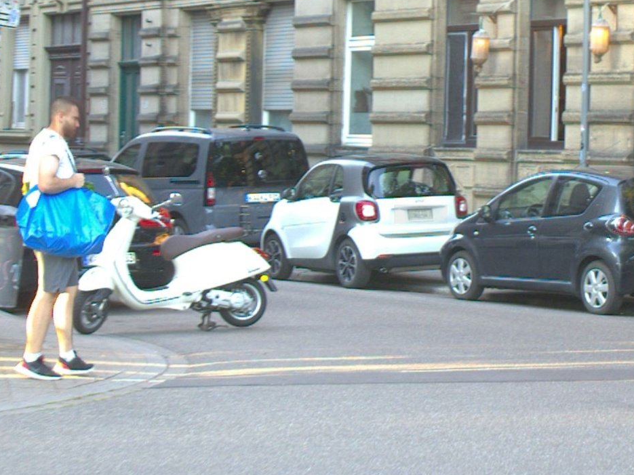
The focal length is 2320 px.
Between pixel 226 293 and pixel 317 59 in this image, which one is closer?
pixel 226 293

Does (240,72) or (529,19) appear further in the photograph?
(240,72)

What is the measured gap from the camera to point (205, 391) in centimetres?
1508

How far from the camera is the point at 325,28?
3525 centimetres

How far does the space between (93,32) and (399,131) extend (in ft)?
37.2

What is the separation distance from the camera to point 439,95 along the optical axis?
32.5 m

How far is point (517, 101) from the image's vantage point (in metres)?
30.8

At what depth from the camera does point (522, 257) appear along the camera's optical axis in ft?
80.9

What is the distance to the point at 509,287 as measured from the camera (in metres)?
25.1

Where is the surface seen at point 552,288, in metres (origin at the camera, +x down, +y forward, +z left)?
(0.53, 24.31, -2.45)

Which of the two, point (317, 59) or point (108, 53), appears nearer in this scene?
point (317, 59)

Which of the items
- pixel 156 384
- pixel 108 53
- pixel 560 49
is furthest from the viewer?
pixel 108 53

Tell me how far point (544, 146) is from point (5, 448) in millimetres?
19541

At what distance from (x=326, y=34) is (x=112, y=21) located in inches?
303

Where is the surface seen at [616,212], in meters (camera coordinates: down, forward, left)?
(-0.25, 23.65, -3.03)

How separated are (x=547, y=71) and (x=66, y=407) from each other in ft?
57.2

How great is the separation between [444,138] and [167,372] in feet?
53.6

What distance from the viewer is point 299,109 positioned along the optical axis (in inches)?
1433

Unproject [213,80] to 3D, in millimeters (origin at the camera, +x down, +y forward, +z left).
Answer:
(-2637, 39050, 1749)

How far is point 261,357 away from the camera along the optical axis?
57.6 ft

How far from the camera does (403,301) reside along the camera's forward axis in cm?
2406

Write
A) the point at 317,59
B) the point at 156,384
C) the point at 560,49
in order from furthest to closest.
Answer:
the point at 317,59 → the point at 560,49 → the point at 156,384

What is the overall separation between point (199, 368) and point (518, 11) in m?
14.9
